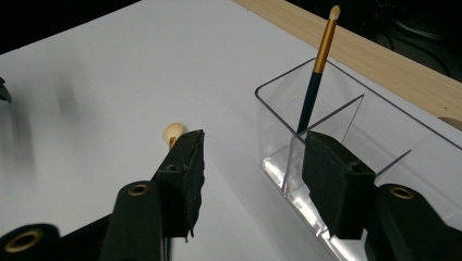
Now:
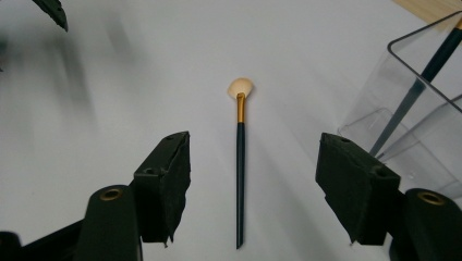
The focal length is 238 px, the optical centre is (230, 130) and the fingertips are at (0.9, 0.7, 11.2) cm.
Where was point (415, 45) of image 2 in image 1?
[289, 89]
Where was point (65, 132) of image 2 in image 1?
[4, 192]
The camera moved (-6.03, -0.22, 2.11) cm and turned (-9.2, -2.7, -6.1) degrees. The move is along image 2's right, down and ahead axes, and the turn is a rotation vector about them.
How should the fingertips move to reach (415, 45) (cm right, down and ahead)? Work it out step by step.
Same point in image 1: (289, 89)
Lens distortion: small
Corrected for the turn = (289, 89) rotated by (9.2, 2.7, 6.1) degrees = (310, 55)
Shift in x = 310 - 415 = -105 px
Pixels from centre = 310 - 230 = 80 px
Depth = (focal length * move right - pixels from centre * move ahead) / shift = (238 * (-6.03) - 80 * 2.11) / (-105) = (-1435.14 - 168.8) / (-105) = -1603.94 / (-105) = 15.3 cm
Right of the camera ~ 12.0 cm
Down from the camera ~ -5.6 cm
From the fingertips = (right, down, depth) - fingertips = (12.0, -5.6, 15.3) - (0.9, 0.7, 11.2) = (11.1, -6.3, 4.1) cm
Between the fingers? no
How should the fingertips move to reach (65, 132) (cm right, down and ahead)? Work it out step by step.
Same point in image 1: (4, 192)
Lens distortion: small
Corrected for the turn = (4, 192) rotated by (9.2, 2.7, 6.1) degrees = (26, 129)
Shift in x = 26 - 65 = -39 px
Pixels from centre = 26 - 230 = -204 px
Depth = (focal length * move right - pixels from centre * move ahead) / shift = (238 * (-6.03) - (-204) * 2.11) / (-39) = (-1435.14 - (-430.44)) / (-39) = -1004.7 / (-39) = 25.8 cm
Right of the camera ~ -18.1 cm
Down from the camera ~ 0.2 cm
From the fingertips = (right, down, depth) - fingertips = (-18.1, 0.2, 25.8) - (0.9, 0.7, 11.2) = (-19.0, -0.5, 14.6) cm
Between the fingers? no
